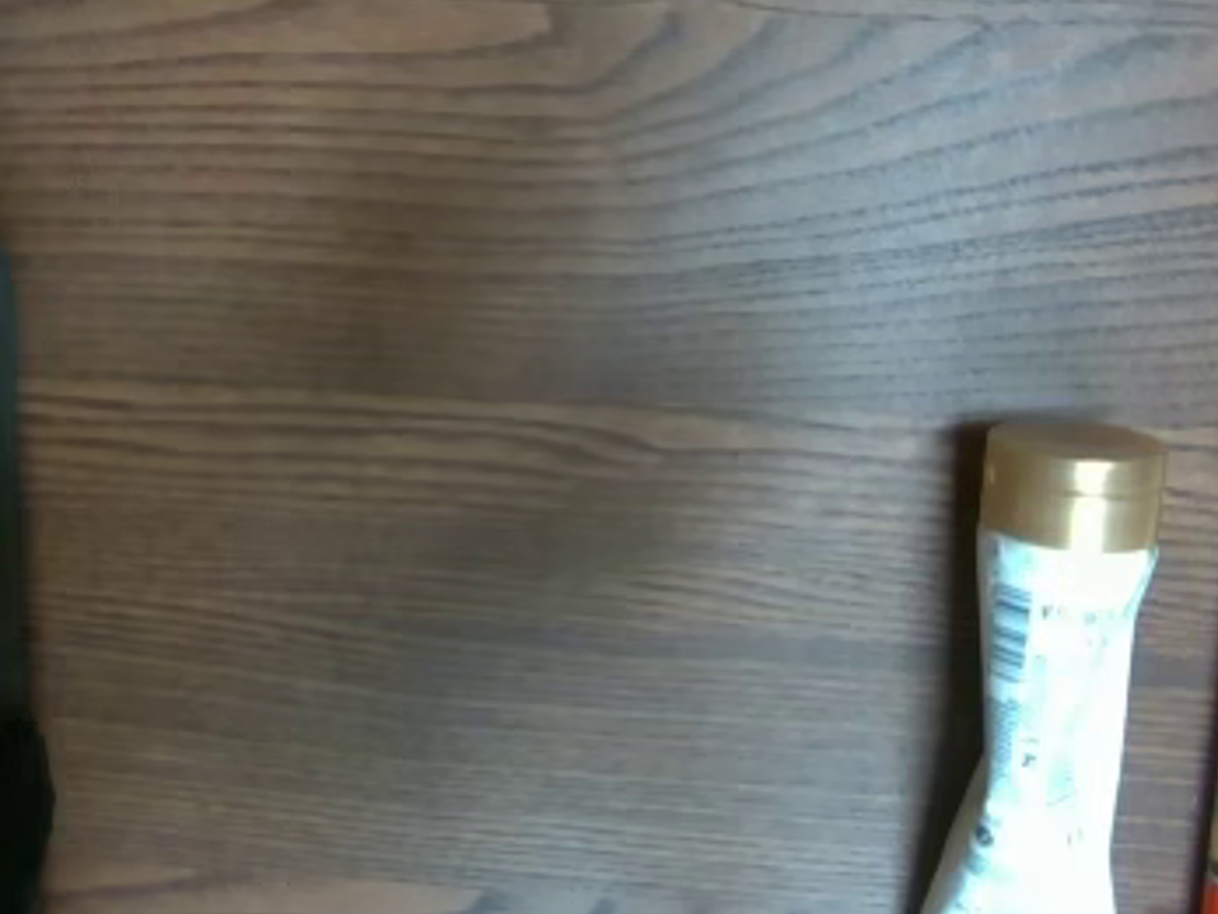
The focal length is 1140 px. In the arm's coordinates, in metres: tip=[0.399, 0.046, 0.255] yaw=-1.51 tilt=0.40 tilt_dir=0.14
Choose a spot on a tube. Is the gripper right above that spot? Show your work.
Tube: pixel (1020, 912)
Where the gripper would land: (656, 410)
Error right in the image ~ 0.106 m
Error up in the image ~ -0.137 m
Image right, in the arm's axes = (cos(yaw), sin(yaw)) = (cos(-1.51), sin(-1.51)) = (0.061, -0.998)
Image up, in the arm's axes = (-sin(yaw), cos(yaw)) = (0.998, 0.061)
Move = error right * image right + error up * image up = 0.106 * (0.061, -0.998) + (-0.137) * (0.998, 0.061) = (-0.130, -0.114) m
Target = tip + move = (0.399, 0.046) + (-0.130, -0.114) = (0.269, -0.068) m
Distance to move = sqrt((-0.130)**2 + (-0.114)**2) = 0.173 m
Lined up (within 0.02 m)? 0.173 >= 0.02, so no
